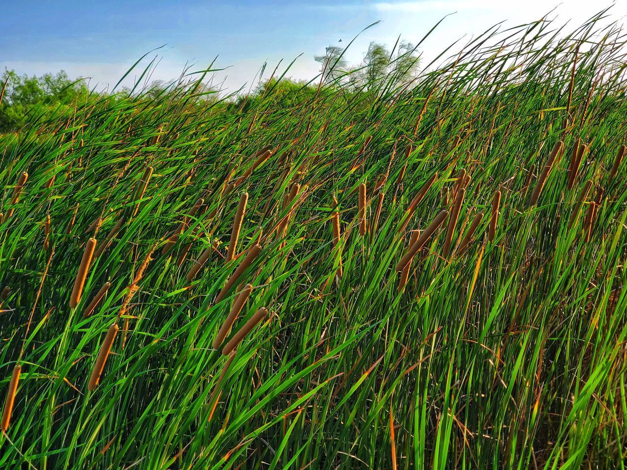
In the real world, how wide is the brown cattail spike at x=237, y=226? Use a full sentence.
The estimated width of the brown cattail spike at x=237, y=226 is 2 cm.
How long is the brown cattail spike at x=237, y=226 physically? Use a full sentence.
The estimate for the length of the brown cattail spike at x=237, y=226 is 19 cm.
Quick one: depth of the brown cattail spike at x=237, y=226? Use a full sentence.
The distance between the lens and the brown cattail spike at x=237, y=226 is 194 cm.
